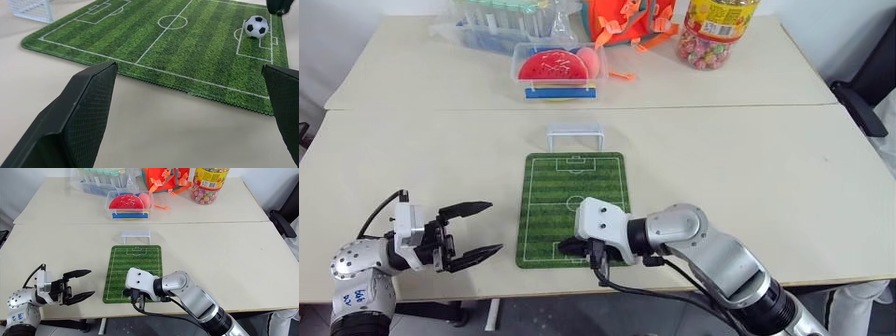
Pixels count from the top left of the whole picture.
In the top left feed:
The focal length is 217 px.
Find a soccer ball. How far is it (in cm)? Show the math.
Location: (255, 26)
Endpoints: (245, 22), (268, 30)
Size in the image = √((268 - 245)² + (30 - 22)²) = 24 px
True size ≈ 2.3 cm
Distance = focal length · true size / size in the image = 217 · 2.3 / 24 = 20.8 cm
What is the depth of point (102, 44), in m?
0.199
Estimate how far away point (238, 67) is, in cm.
17.4
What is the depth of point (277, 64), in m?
0.179
